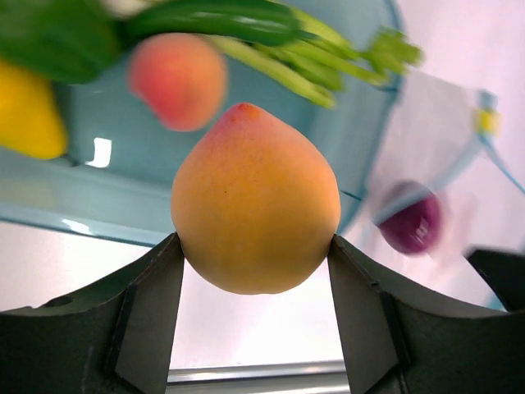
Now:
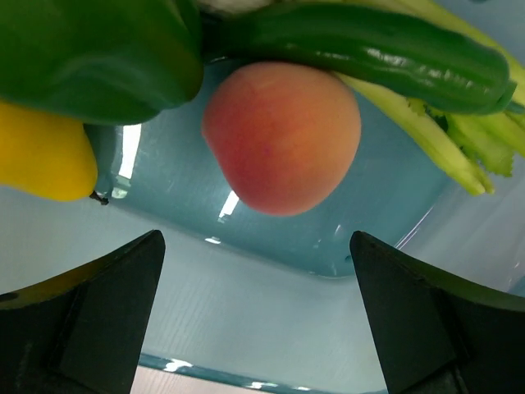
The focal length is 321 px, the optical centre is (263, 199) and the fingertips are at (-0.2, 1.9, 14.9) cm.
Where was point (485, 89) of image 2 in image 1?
[283, 26]
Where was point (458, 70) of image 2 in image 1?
[262, 16]
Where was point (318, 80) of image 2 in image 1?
[190, 39]
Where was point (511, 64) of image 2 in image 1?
[294, 10]
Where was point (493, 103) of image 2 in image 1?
[291, 32]
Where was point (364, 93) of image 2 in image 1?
[229, 52]
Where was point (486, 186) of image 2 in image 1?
[331, 99]
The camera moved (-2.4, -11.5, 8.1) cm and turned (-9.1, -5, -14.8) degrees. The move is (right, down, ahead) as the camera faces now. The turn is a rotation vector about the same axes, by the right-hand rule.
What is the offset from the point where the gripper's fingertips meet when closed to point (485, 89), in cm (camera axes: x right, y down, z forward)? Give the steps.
In image 1: (283, 26)
Lens distortion: small
Corrected for the turn = (283, 26) rotated by (9.1, 5, 14.8) degrees = (371, -33)
Parallax in y = -33 - 89 = -122 px
Pixels from centre = -33 - 199 = -232 px
Depth = (focal length × move down - pixels from centre × move ahead) / parallax = (321 × (-11.5) - (-232) × 8.1) / (-122) = (-3691.5 - (-1879.2)) / (-122) = -1812.3 / (-122) = 14.9 cm
Right of the camera ≈ 10.5 cm
Down from the camera ≈ -5.2 cm
Offset = (right, down, depth) - fingertips = (10.5, -5.2, 14.9) - (-0.2, 1.9, 14.9) = (10.7, -7.1, 0.0) cm
Is that point where the fingertips would close? no
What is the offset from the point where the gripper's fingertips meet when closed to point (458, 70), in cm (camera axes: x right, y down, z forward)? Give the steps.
In image 1: (262, 16)
Lens distortion: small
Corrected for the turn = (262, 16) rotated by (9.1, 5, 14.8) degrees = (351, -50)
Parallax in y = -50 - 70 = -120 px
Pixels from centre = -50 - 199 = -249 px
Depth = (focal length × move down - pixels from centre × move ahead) / parallax = (321 × (-11.5) - (-249) × 8.1) / (-120) = (-3691.5 - (-2016.9)) / (-120) = -1674.6 / (-120) = 14.0 cm
Right of the camera = (x - centre x) × depth / focal length = (458 - 263) × 14.0 / 321 = 8.5 cm
Down from the camera = (y - centre y) × depth / focal length = (70 - 199) × 14.0 / 321 = -5.6 cm
Offset = (right, down, depth) - fingertips = (8.5, -5.6, 14.0) - (-0.2, 1.9, 14.9) = (8.7, -7.5, -0.9) cm
Is that point where the fingertips would close? no
